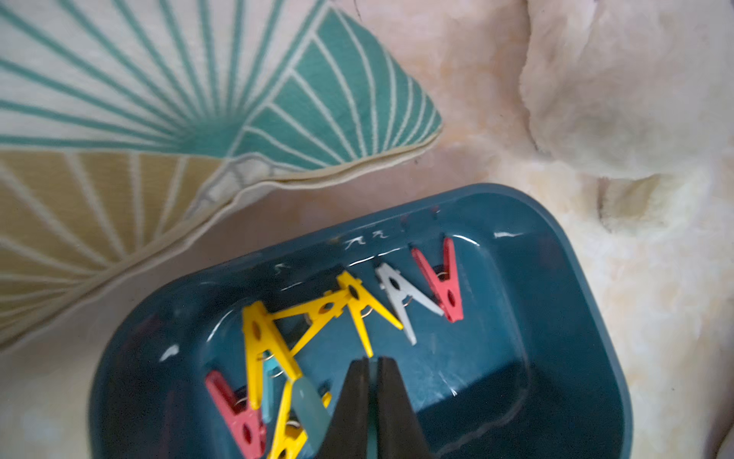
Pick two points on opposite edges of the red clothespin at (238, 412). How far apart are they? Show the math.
True size ≈ 1.8 cm
Opposite edges: (224, 420), (250, 406)
Size in pixels = √((250 - 224)² + (420 - 406)²) = 30 px
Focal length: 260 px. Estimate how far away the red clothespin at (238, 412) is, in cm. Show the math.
Depth = focal length · true size / size in pixels = 260 · 1.8 / 30 = 15.6 cm
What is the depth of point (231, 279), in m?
0.139
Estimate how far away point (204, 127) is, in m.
0.082
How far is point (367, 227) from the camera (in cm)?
14.4
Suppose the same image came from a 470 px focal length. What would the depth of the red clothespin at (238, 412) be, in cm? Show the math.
Depth = focal length · true size / size in pixels = 470 · 1.8 / 30 = 28.2 cm
